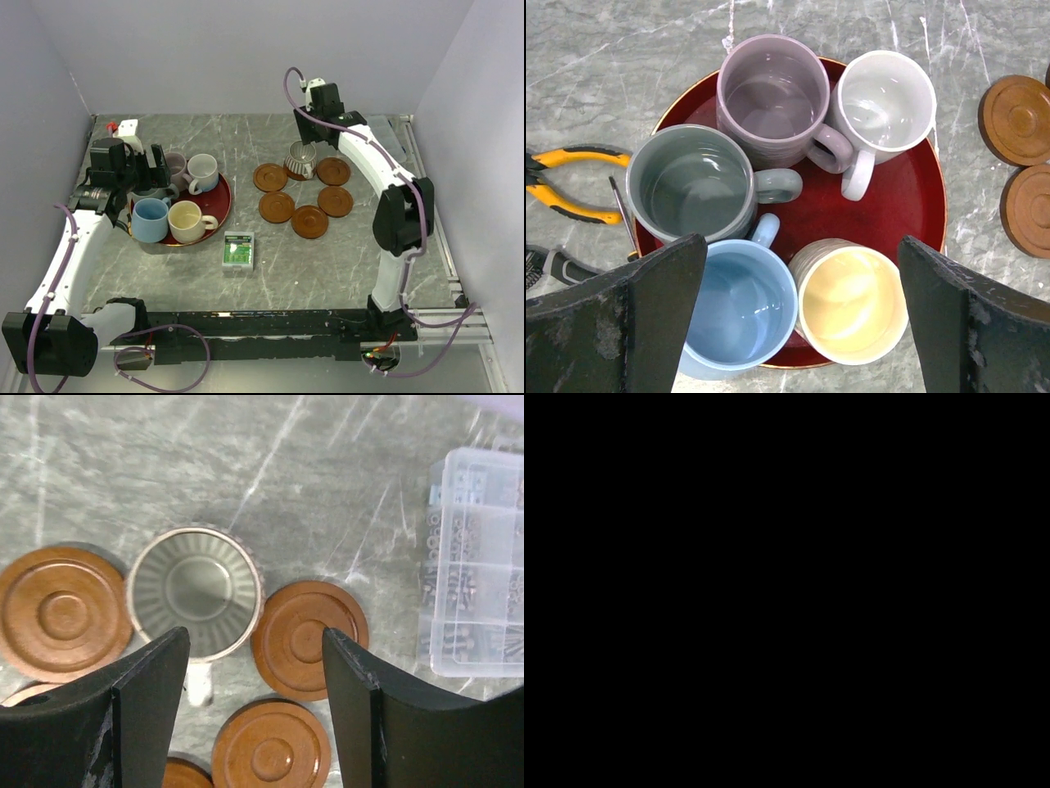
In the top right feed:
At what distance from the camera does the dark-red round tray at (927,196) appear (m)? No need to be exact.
approximately 0.37 m
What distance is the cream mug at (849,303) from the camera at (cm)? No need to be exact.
approximately 34 cm
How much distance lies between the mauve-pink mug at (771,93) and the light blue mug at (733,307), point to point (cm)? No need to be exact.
approximately 21 cm
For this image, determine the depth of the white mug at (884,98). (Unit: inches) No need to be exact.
approximately 13 in
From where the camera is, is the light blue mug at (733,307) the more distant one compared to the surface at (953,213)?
no
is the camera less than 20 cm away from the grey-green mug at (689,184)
no
